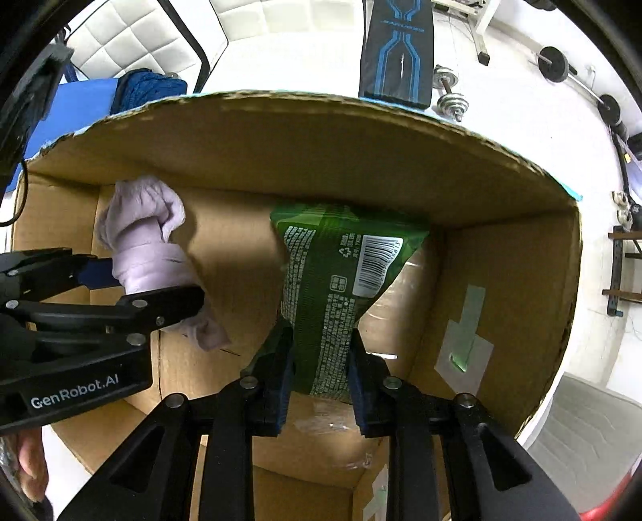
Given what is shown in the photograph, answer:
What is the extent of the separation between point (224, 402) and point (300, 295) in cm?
5.8

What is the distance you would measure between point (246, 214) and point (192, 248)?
0.05 m

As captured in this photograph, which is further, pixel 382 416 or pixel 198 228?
pixel 198 228

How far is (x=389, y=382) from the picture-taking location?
0.250 ft

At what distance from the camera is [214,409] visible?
63 millimetres

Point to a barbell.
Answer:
(553, 65)

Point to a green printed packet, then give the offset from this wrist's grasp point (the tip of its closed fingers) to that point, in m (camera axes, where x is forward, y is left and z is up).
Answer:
(333, 289), offset (-0.024, -0.004, 0.030)

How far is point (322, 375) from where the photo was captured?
117 millimetres

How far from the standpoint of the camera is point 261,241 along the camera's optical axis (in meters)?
0.17

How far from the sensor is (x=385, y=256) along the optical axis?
10.3 cm

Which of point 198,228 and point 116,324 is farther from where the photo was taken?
point 198,228

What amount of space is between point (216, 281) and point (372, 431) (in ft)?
0.49

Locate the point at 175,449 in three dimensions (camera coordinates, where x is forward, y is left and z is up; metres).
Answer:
(0.042, 0.036, -0.044)

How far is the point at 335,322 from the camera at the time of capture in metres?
0.11

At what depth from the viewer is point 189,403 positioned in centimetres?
6.3

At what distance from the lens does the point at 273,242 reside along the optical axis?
0.17 metres

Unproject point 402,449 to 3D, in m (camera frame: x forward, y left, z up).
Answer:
(0.046, -0.019, -0.042)

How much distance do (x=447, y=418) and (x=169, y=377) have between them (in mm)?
227

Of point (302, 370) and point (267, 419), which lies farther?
point (302, 370)
